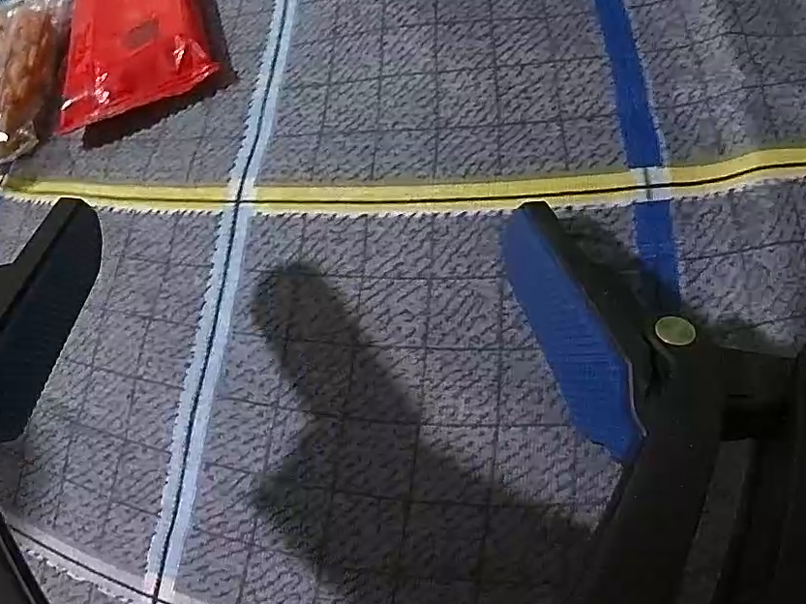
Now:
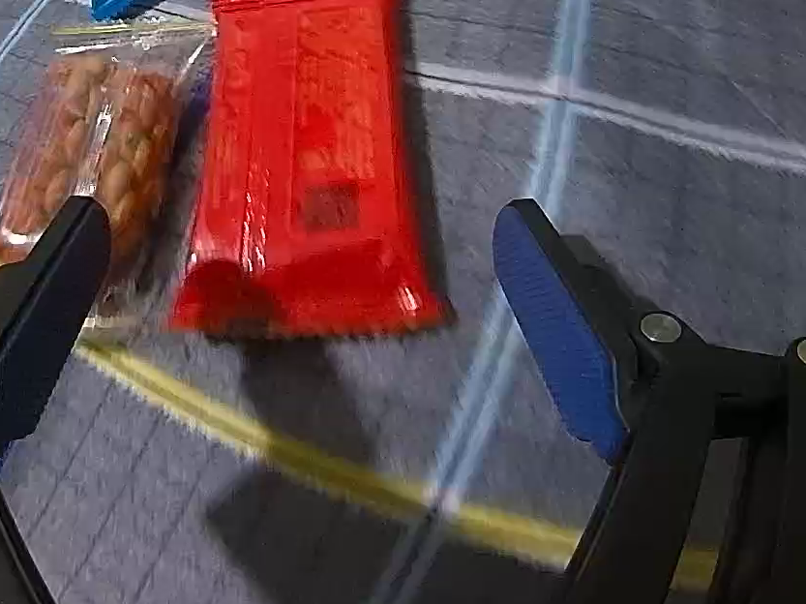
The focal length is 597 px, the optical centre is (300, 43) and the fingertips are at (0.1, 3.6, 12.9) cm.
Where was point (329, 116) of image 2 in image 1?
out of view
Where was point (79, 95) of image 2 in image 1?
out of view
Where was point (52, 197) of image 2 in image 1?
out of view
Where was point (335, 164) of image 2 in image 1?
[145, 15]
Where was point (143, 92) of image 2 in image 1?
[31, 19]
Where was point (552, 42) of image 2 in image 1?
out of view
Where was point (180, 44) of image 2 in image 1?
out of view
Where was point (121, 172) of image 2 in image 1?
[19, 66]
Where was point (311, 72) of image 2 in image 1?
out of view
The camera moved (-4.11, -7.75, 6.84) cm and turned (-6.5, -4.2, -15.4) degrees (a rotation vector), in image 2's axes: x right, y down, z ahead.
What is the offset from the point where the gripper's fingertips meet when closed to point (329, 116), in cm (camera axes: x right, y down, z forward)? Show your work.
In image 1: out of view, so can't triangulate
Depth ~ 15.4 cm
Right of the camera = (x - centre x) * depth / focal length = (329 - 300) * 15.4 / 597 = 0.7 cm
Down from the camera = (y - centre y) * depth / focal length = (116 - 43) * 15.4 / 597 = 1.9 cm
From the fingertips = (right, down, depth) - fingertips = (0.7, 1.9, 15.4) - (0.1, 3.6, 12.9) = (0.6, -1.7, 2.5) cm
Is that point where the fingertips would close? no
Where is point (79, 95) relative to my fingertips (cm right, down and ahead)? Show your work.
In image 1: out of view, so can't triangulate
Depth ~ 16.8 cm
Right of the camera ~ -6.6 cm
Down from the camera ~ 1.5 cm
From the fingertips = (right, down, depth) - fingertips = (-6.6, 1.5, 16.8) - (0.1, 3.6, 12.9) = (-6.7, -2.1, 3.9) cm
Is that point where the fingertips would close? no
